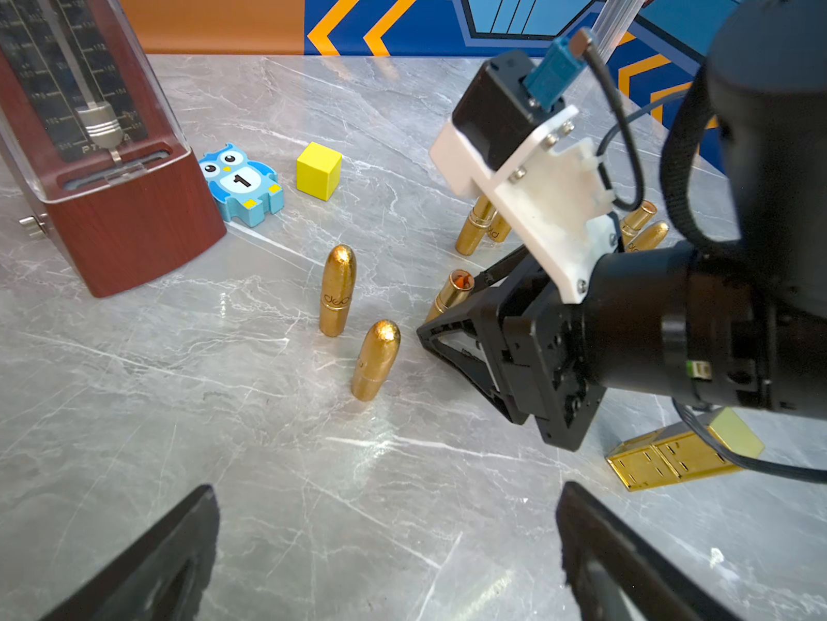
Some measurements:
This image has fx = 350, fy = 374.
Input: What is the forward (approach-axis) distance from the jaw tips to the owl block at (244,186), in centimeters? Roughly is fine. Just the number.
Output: 22
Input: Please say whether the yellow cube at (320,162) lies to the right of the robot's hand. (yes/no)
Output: No
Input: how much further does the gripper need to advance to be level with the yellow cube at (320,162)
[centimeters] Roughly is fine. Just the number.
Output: 25
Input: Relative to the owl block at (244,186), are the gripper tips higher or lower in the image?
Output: Lower
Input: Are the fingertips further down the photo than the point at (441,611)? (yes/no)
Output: No
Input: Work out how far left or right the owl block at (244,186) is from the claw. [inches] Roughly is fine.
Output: 5 to the left
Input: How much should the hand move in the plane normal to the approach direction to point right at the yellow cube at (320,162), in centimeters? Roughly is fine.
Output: 6 to the left, then 5 up
